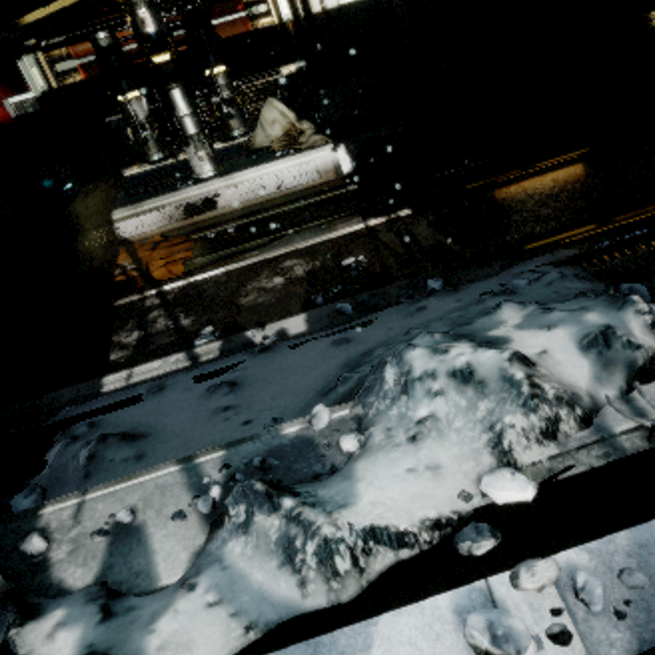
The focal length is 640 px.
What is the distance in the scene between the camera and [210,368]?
4.86 meters

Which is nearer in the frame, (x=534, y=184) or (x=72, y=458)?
(x=72, y=458)

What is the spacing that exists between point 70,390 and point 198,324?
42.7 inches

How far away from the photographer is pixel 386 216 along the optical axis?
20.9ft

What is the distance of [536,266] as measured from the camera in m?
4.59

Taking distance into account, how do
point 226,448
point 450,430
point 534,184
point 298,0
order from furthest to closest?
point 298,0
point 534,184
point 226,448
point 450,430

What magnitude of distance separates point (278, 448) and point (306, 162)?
18.0 ft

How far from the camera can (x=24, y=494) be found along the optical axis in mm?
4087

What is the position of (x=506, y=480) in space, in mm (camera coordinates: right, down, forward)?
(669, 561, 2350)

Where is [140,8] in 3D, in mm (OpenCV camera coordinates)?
(-2088, -3631, 7315)

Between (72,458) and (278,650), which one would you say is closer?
(278,650)

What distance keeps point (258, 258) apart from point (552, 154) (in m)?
3.36

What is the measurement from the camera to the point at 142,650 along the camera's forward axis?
2.27 meters

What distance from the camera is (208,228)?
7865 mm

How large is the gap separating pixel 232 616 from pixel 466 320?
84.3 inches

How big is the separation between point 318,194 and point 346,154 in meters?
0.63

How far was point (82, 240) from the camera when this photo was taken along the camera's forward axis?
8.10 m

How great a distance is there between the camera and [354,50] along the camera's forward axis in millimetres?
9091

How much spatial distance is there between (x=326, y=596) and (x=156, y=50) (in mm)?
7042

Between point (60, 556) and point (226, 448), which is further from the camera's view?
point (226, 448)

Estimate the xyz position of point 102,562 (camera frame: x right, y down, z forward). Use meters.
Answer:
(-0.91, 0.95, 2.83)

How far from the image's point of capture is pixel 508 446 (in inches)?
97.7

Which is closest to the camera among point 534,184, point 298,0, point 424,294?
point 424,294
